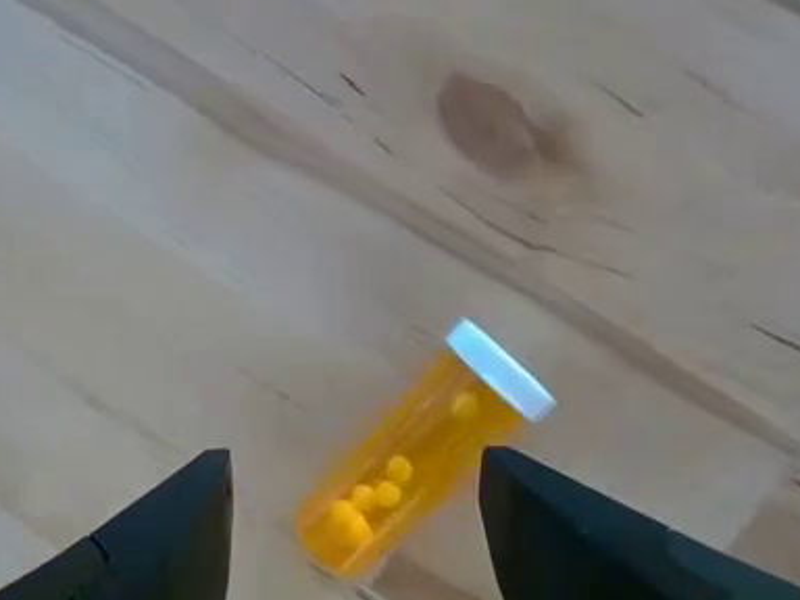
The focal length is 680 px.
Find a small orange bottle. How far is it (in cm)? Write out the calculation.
Pixel: (426, 453)
Endpoints: (310, 560), (513, 357)
Size in the image = sqrt((513 - 310)^2 + (560 - 357)^2) = 287 px
True size: about 7.1 cm
Distance = focal length * true size / size in the image = 680 * 7.1 / 287 = 16.8 cm
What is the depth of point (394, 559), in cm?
17.0
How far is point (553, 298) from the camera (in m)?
0.157
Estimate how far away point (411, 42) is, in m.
0.157
